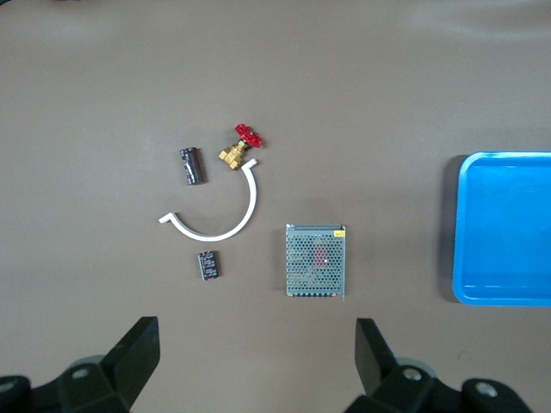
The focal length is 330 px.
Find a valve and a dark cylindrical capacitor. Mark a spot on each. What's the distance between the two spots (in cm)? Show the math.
Valve: pixel (232, 155), depth: about 56.5 cm
Dark cylindrical capacitor: pixel (190, 154), depth: about 56.6 cm
Gap across the image: about 7.2 cm
Depth gap = 56.6 - 56.5 = 0.1 cm
Straight-line distance = sqrt(gap across the image^2 + depth gap^2) = sqrt(7.2^2 + 0.1^2) = 7.2 cm
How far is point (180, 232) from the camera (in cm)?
60.5
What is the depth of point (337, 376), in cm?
62.5
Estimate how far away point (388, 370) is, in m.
0.113
